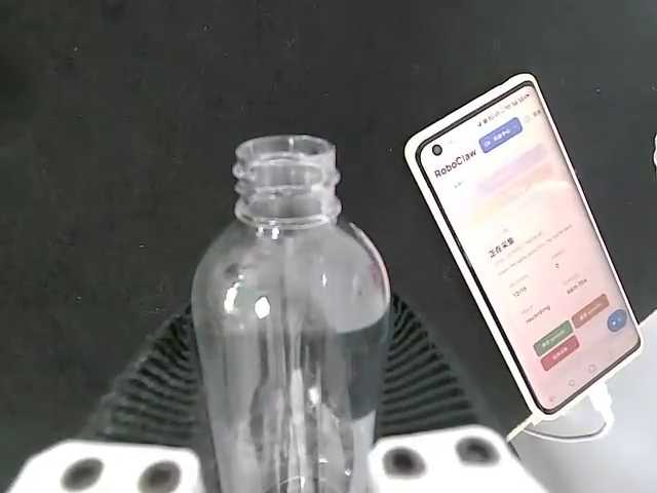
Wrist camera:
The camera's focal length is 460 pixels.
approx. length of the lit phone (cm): 15.5
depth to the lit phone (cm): 22.1
